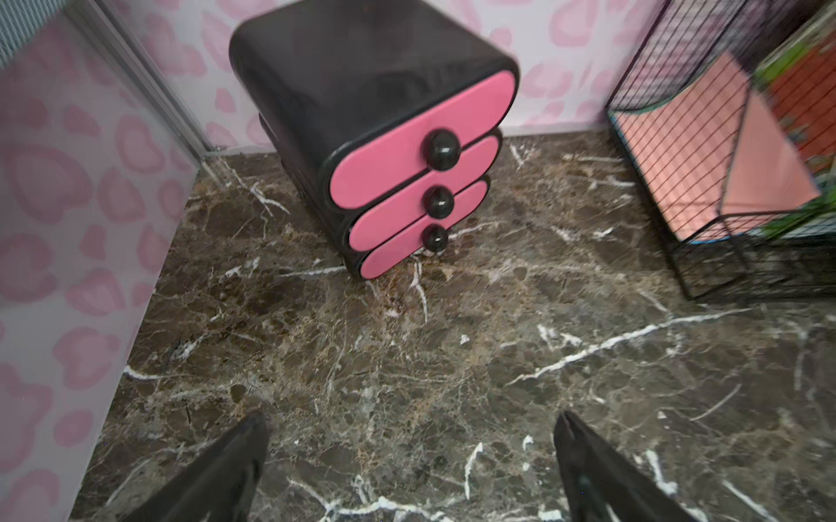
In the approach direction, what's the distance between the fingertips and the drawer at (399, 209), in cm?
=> 19.6 cm
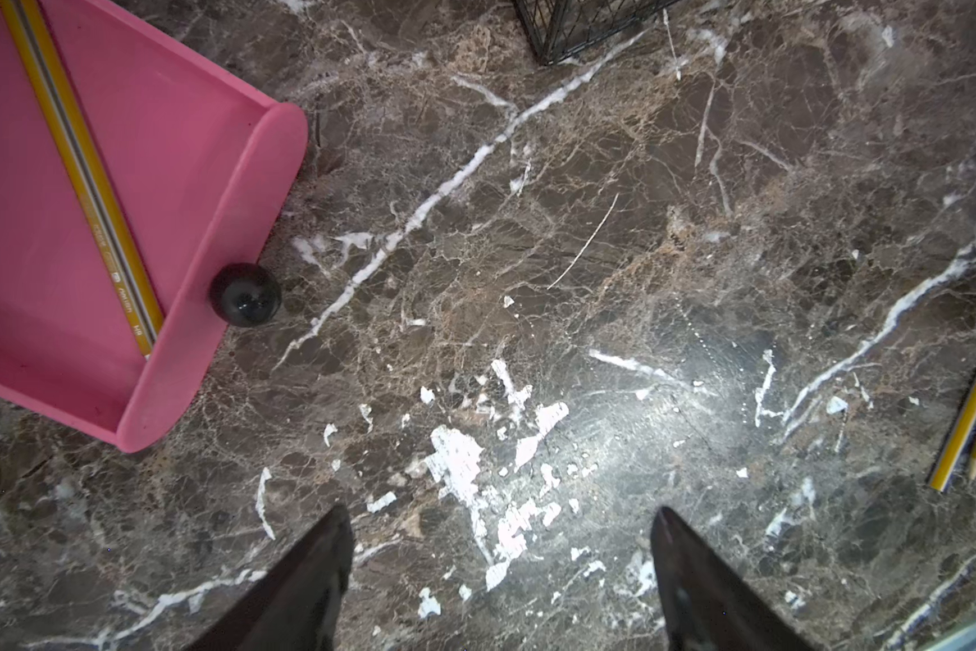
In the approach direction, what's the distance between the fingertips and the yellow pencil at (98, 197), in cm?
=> 13.3 cm
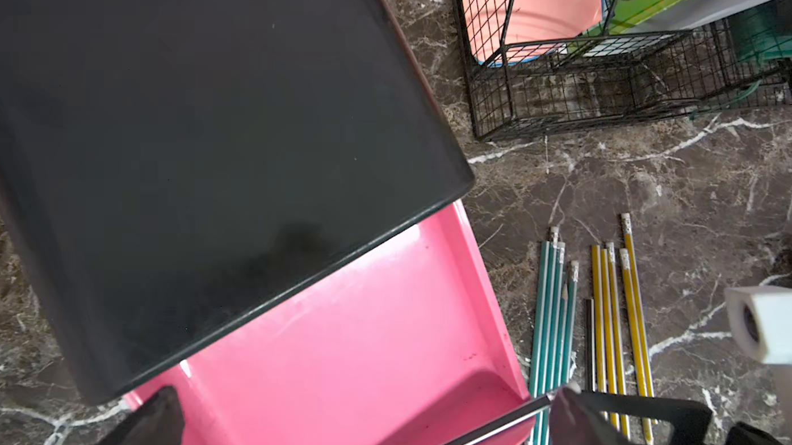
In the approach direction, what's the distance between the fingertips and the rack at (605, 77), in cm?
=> 35.6 cm
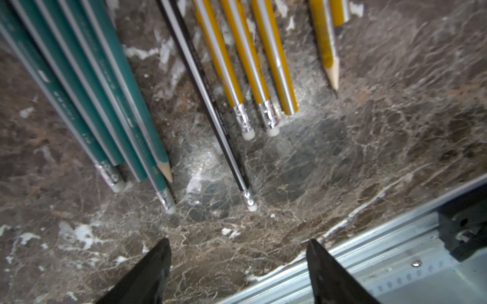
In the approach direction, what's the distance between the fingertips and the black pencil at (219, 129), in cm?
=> 2.2 cm
